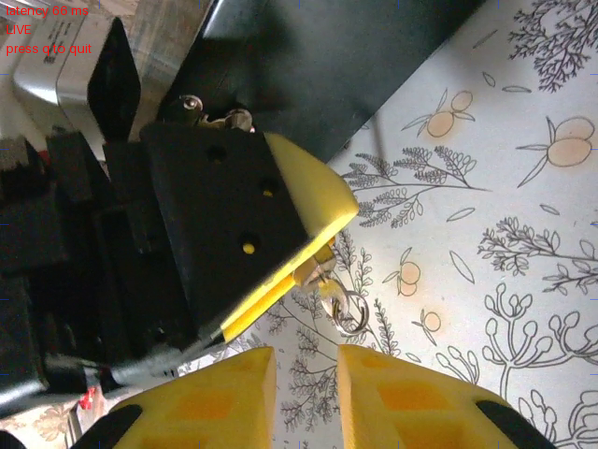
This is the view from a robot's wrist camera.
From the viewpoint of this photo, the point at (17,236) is 71 mm away.
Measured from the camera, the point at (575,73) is 109 mm away.
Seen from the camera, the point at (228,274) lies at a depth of 88 mm.
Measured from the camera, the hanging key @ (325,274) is 137 mm away.
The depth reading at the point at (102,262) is 88 mm.
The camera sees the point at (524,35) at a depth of 123 mm.
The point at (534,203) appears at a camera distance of 112 mm.
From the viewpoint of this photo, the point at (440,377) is 71 mm away.
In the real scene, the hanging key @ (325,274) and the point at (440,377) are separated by 69 mm, point to point.
